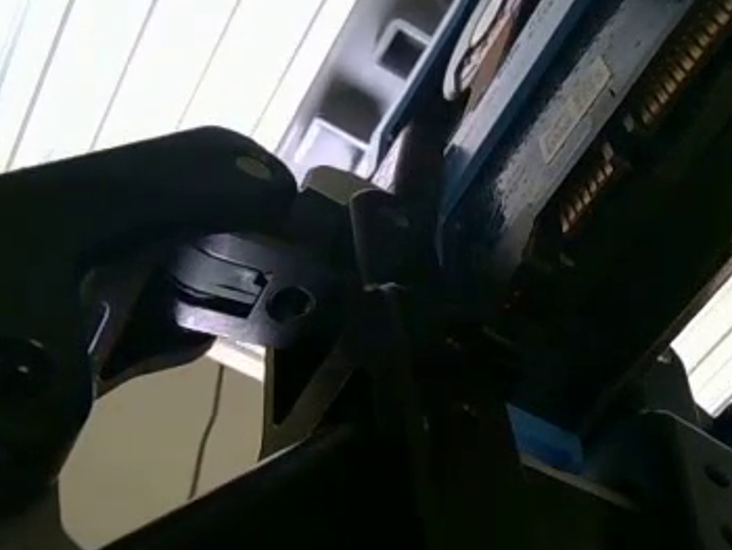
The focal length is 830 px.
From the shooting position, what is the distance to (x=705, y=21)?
0.092m

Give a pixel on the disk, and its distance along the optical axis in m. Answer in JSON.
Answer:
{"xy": [628, 61], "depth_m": 0.101}

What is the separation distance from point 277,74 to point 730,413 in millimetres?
396

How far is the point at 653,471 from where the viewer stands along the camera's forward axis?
97 millimetres

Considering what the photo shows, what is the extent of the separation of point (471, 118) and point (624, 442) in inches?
2.42

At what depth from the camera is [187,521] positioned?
7.2cm

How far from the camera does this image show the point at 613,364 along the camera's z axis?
0.365ft

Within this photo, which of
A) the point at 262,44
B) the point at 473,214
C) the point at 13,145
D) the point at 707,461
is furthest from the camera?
the point at 13,145

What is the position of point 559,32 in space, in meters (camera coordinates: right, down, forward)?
(0.029, -0.036, 0.119)

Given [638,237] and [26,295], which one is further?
[638,237]

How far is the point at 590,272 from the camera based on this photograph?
107 mm

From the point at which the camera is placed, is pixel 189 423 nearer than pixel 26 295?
No

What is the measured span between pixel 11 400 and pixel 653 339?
0.252 feet

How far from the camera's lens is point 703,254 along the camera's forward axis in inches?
3.99

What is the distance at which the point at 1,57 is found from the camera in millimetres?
495

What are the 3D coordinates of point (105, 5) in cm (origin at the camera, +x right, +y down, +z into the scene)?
(-14.3, -14.9, 46.9)

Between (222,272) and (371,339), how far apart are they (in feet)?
0.076

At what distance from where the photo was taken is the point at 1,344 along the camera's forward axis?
7.4cm
